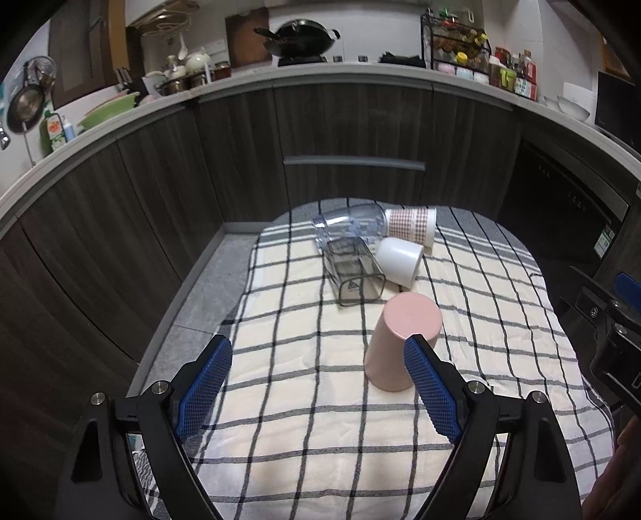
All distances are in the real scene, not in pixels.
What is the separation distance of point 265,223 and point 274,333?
1.000 meters

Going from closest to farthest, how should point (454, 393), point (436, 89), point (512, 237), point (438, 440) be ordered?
point (454, 393) < point (438, 440) < point (512, 237) < point (436, 89)

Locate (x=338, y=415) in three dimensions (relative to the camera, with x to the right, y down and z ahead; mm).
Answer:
(23, 162, 244)

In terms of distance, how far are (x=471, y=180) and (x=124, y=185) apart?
4.362 feet

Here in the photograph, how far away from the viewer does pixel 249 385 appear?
10.81 inches

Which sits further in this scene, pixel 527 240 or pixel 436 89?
pixel 527 240

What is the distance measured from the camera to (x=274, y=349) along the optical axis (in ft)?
1.019

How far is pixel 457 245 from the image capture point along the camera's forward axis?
1.428 ft

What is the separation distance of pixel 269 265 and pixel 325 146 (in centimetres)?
69.9

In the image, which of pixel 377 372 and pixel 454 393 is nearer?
pixel 454 393

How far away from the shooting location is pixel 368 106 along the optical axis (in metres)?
0.756

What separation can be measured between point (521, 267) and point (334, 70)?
32.85 inches

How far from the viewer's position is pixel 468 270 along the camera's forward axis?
388 mm

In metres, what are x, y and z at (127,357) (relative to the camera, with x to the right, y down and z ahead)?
(-0.659, 0.299, 0.626)

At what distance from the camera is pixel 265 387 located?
273mm

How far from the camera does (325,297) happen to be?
14.57 inches

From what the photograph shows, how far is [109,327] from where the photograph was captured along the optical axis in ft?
1.828

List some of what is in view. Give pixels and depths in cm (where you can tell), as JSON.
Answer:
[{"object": "smoky square tumbler", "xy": [353, 272], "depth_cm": 39.6}, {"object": "patterned cup", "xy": [413, 226], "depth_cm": 40.4}, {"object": "clear cup", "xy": [349, 226]}, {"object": "pink cup", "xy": [401, 340]}, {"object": "white cup", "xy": [401, 260], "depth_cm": 33.7}, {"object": "checked cloth", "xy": [301, 360], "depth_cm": 29.7}]
